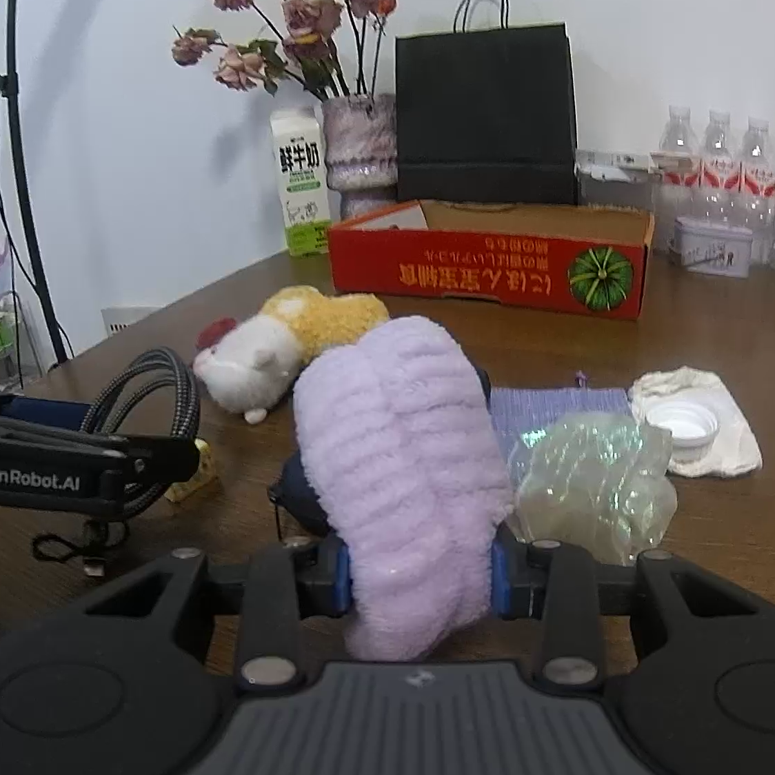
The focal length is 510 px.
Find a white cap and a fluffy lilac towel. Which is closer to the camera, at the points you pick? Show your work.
White cap: at (683, 427), depth ≈ 23.2 cm
Fluffy lilac towel: at (407, 454), depth ≈ 11.6 cm
Compare the depths: 11.6 < 23.2
Closer to the camera: fluffy lilac towel
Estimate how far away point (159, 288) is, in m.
1.128
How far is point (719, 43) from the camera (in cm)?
51.9
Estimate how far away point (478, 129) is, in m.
0.627
